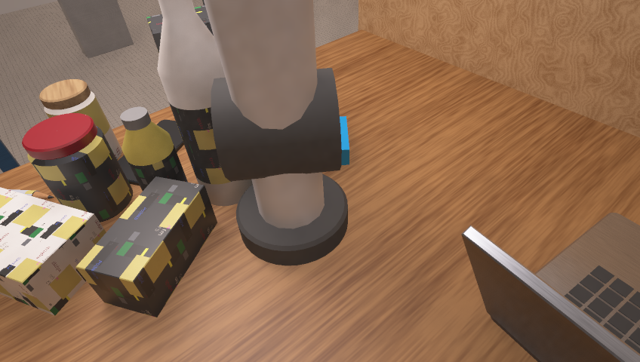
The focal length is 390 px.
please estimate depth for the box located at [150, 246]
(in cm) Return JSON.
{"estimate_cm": 39.2}
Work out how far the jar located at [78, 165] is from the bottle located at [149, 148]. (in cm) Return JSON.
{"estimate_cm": 8.0}
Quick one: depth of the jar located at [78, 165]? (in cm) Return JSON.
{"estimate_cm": 45.0}
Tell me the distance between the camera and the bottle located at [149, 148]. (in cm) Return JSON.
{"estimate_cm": 45.9}
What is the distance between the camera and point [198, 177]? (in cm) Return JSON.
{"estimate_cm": 50.1}
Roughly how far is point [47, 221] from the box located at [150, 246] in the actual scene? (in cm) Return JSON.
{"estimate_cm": 13.8}
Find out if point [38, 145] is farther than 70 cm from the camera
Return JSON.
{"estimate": false}
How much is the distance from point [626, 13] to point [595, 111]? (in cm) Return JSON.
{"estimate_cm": 14.7}
